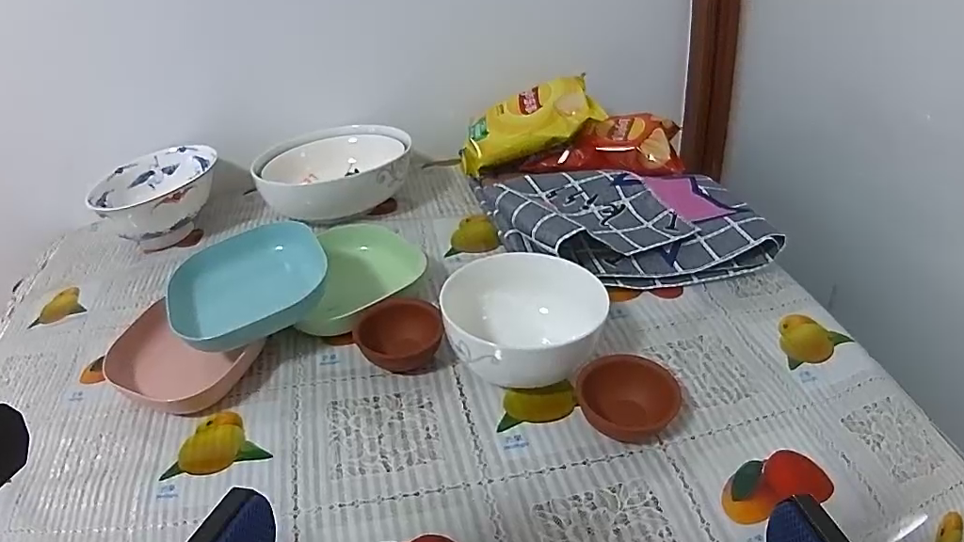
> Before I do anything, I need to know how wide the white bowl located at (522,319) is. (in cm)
11.6
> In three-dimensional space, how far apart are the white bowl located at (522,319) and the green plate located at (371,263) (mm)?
183
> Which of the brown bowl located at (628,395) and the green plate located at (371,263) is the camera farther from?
green plate
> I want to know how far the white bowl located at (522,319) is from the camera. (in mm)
462
